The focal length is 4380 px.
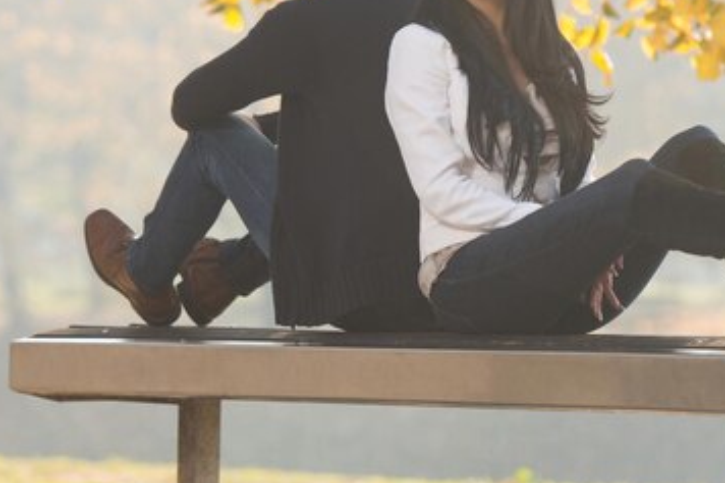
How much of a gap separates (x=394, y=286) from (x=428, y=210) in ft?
1.73

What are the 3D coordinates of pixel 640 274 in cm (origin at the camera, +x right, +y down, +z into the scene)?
(69, 8, 1091)

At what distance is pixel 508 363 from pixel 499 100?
41.3 inches

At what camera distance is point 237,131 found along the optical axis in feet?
38.1

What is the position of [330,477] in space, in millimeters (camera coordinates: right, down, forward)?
(-243, 1823, 33804)

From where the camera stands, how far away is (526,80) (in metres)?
10.7

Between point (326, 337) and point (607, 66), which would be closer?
point (326, 337)

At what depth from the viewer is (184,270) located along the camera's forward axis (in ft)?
39.6

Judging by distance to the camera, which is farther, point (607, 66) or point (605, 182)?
point (607, 66)

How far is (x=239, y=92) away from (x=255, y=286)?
1095 mm

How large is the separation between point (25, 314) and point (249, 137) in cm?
6851

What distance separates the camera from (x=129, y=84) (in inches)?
3126

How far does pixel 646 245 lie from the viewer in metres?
10.8

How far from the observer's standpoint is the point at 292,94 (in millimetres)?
11078

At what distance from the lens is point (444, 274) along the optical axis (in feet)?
33.8

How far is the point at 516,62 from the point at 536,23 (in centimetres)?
11

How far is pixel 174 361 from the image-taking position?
1056cm

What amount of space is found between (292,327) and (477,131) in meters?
1.15

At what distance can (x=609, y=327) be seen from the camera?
74347mm

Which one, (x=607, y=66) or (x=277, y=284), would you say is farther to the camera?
(x=607, y=66)

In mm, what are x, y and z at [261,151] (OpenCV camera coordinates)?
(-265, -236, 11526)
